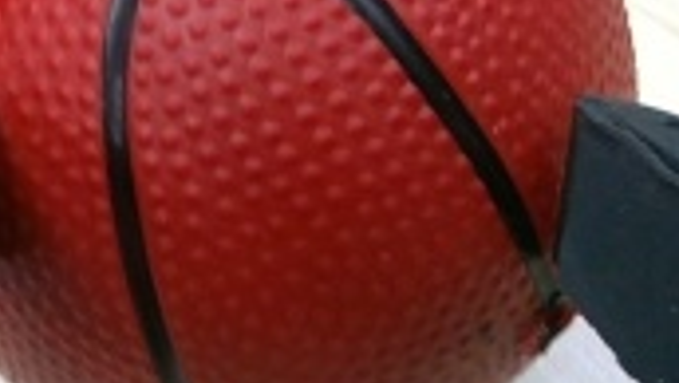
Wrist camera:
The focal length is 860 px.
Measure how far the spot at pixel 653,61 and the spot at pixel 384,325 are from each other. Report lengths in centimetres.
17.0 cm
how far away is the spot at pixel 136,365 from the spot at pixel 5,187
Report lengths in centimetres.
I'd say 2.5 cm.
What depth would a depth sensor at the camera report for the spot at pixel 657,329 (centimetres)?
The camera is 8.6 cm from the spot at pixel 657,329.
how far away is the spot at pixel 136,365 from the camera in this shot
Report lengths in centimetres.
About 9.6 cm from the camera.
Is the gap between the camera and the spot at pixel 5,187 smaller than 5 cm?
no
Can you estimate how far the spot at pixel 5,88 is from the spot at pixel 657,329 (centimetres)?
Straight line: 6.9 cm.
